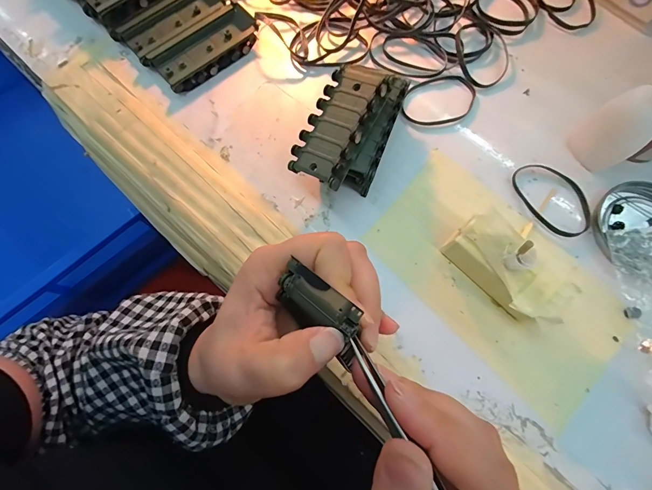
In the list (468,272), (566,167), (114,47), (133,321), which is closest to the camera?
(133,321)

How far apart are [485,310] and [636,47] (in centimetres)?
29.8

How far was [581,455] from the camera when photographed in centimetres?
23.2

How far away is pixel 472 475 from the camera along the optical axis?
0.109 metres

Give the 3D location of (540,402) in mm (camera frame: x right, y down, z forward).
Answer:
(150, 110, 239)

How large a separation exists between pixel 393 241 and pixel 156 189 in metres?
0.199

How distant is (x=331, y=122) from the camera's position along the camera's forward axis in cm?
24.9

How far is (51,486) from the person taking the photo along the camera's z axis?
23.1cm

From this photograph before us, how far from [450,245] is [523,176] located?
0.093m

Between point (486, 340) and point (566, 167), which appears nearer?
point (486, 340)

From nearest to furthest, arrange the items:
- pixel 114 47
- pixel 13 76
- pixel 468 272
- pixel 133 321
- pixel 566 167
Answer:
pixel 133 321 < pixel 468 272 < pixel 566 167 < pixel 114 47 < pixel 13 76

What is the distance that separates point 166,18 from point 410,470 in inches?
15.71

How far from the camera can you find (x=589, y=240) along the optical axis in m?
0.271

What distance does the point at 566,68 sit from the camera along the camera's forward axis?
1.059 ft

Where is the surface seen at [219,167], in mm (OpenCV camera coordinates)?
(-90, -66, 291)

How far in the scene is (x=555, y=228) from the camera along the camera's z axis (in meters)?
0.271

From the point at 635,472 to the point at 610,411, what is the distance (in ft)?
0.126

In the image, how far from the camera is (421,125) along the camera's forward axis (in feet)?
0.995

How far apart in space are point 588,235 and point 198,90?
356 millimetres

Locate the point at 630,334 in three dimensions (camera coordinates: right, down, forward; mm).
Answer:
(221, 65, 249)

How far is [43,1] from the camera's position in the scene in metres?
0.343

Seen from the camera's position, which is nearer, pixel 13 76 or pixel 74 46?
pixel 74 46
